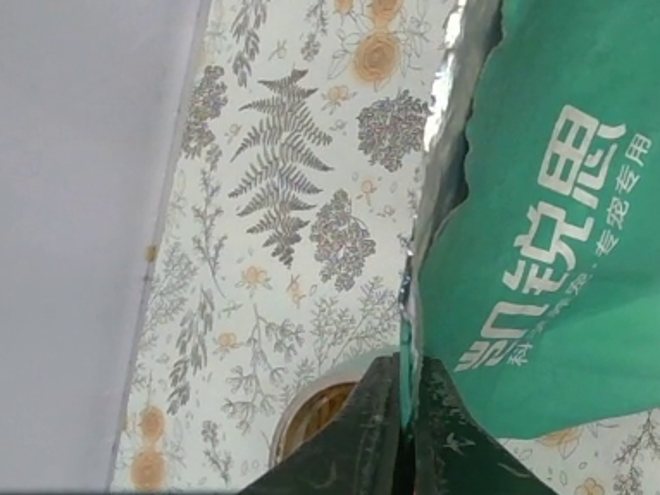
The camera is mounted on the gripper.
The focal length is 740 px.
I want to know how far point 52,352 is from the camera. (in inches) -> 24.7 inches
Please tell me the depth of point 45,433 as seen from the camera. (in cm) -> 63.2 centimeters
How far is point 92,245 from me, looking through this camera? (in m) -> 0.645 meters
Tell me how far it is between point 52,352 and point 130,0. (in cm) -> 29.5 centimeters
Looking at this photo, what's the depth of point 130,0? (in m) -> 0.643 meters
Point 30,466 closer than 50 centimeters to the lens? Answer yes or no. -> no
